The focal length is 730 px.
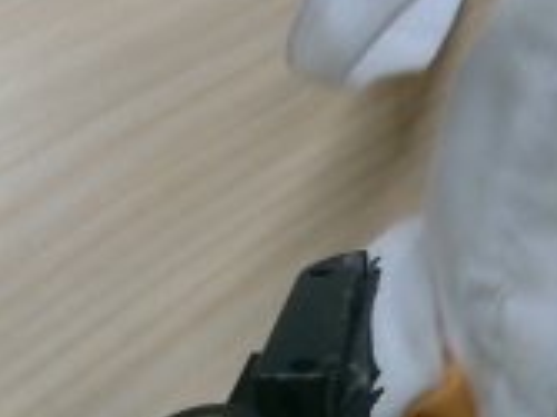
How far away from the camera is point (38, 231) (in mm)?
211

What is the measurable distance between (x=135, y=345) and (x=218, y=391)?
25mm

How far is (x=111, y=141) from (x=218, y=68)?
0.042 metres

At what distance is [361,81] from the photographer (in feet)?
0.772

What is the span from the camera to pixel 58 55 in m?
0.252

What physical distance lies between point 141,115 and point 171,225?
0.043 meters

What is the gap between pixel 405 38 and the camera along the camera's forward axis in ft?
0.775

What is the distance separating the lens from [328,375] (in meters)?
0.075

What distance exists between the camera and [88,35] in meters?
0.257

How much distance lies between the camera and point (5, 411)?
18.0 centimetres

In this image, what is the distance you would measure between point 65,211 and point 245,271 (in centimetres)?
5.3

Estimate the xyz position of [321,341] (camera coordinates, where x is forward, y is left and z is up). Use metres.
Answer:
(0.082, -0.005, -0.015)

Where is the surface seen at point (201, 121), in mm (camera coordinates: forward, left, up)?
(230, 22, 26)

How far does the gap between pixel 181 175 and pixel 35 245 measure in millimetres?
42

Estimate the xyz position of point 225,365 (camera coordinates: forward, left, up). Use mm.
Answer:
(182, 12, -38)

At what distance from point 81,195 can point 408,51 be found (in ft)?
0.352

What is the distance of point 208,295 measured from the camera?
194mm

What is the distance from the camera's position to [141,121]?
0.761 feet
